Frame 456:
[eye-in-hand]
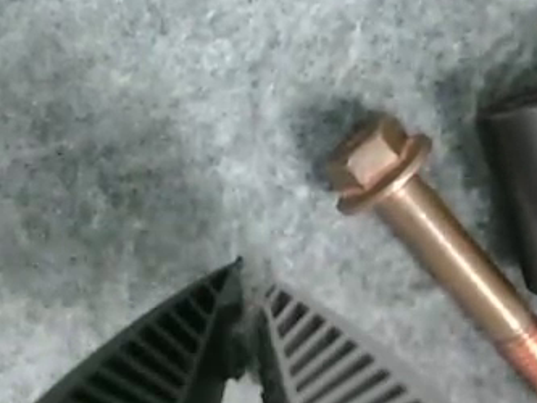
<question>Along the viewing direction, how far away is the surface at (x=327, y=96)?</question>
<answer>The surface at (x=327, y=96) sits about 13.7 cm away.</answer>
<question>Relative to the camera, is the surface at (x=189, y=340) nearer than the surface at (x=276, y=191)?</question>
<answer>Yes.</answer>
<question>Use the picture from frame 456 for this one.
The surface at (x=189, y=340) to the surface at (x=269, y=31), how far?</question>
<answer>About 6.0 cm.</answer>
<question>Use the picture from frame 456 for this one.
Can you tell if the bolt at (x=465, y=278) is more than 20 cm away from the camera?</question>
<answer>No.</answer>
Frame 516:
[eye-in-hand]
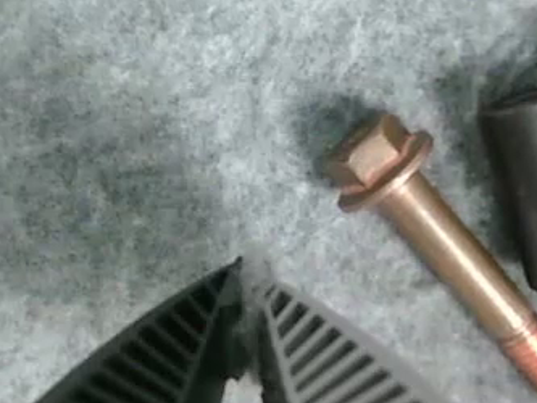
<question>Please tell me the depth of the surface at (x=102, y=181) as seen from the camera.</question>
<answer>About 14.2 cm from the camera.</answer>
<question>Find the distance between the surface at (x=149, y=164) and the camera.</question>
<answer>Its depth is about 14.1 cm.</answer>
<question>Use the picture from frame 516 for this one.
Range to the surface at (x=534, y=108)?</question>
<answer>Around 12.1 cm.</answer>
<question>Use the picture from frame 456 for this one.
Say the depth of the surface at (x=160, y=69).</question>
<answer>It's 13.8 cm away.</answer>
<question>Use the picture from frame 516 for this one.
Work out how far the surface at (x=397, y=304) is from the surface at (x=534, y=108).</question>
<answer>approx 4.6 cm</answer>
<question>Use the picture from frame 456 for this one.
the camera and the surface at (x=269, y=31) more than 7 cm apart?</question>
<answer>Yes.</answer>
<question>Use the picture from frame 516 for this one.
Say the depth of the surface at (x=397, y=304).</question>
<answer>14.3 cm.</answer>
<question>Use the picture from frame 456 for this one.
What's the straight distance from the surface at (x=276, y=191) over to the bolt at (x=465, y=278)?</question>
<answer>They're about 3.9 cm apart.</answer>
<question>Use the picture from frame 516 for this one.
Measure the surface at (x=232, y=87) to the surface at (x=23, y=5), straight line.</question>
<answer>I'd say 4.3 cm.</answer>
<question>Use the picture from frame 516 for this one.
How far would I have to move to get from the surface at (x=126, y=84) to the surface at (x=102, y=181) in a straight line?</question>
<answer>2.0 cm</answer>
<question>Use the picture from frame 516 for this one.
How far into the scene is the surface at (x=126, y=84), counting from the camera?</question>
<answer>Depth: 13.9 cm.</answer>
